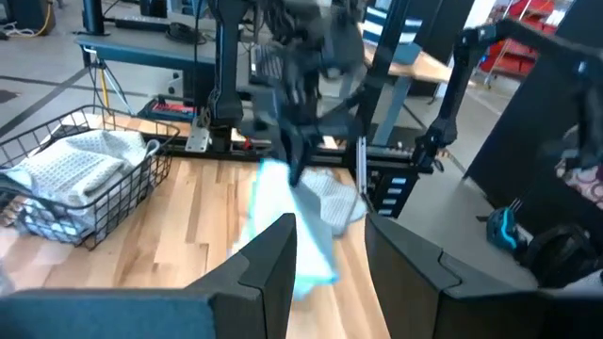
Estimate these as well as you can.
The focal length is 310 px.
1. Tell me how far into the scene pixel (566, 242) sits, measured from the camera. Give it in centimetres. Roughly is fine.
169 cm
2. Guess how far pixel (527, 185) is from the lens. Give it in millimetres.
2166 mm
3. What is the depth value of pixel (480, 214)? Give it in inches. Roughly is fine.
91 in
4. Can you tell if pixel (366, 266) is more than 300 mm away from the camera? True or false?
True
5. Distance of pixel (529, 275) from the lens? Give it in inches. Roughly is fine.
74 in
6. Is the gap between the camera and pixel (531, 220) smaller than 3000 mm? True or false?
True
